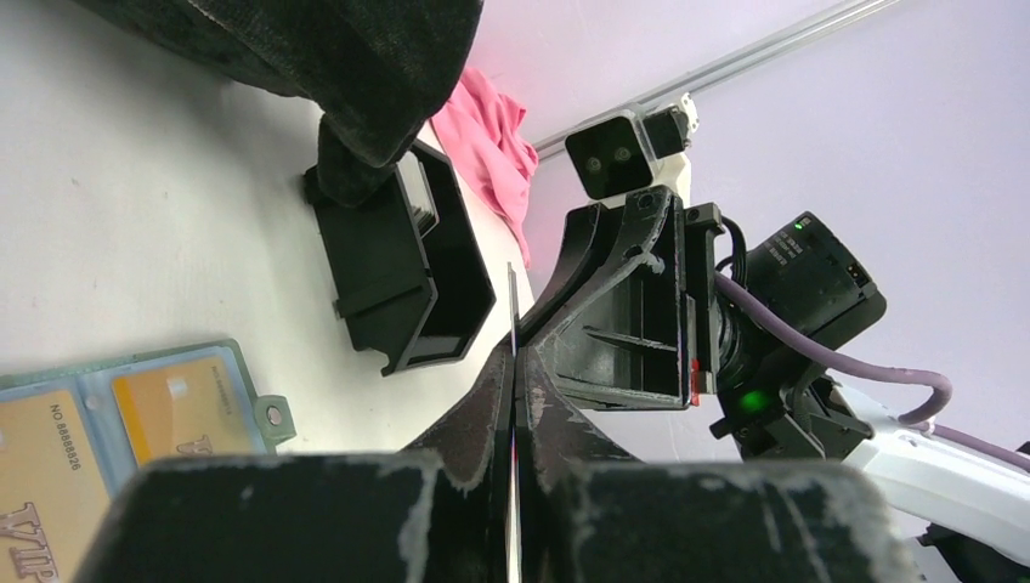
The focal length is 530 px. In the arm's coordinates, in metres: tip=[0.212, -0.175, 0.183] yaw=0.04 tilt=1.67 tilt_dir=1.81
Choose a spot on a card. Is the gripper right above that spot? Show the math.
Card: pixel (184, 418)
Where the gripper would land: (97, 512)
Error right in the image ≈ 0.004 m
Error up in the image ≈ 0.044 m
Image right, in the arm's axes = (cos(yaw), sin(yaw)) = (cos(0.04), sin(0.04)) = (0.999, 0.040)
Image up, in the arm's axes = (-sin(yaw), cos(yaw)) = (-0.040, 0.999)
Move = error right × image right + error up × image up = 0.004 × (0.999, 0.040) + 0.044 × (-0.040, 0.999) = (0.002, 0.044) m
New position = tip + move = (0.212, -0.175) + (0.002, 0.044) = (0.214, -0.131) m
Distance to move = √(0.002² + 0.044²) = 0.044 m
Lined up (within 0.02 m)? 0.044 ≥ 0.02, so no
